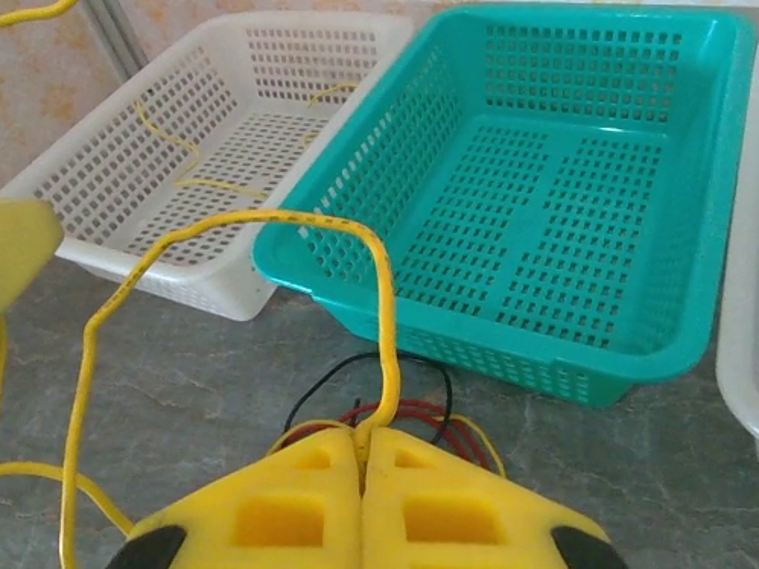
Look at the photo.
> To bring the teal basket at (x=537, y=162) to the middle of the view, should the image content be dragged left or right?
left
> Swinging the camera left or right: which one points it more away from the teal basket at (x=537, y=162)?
left
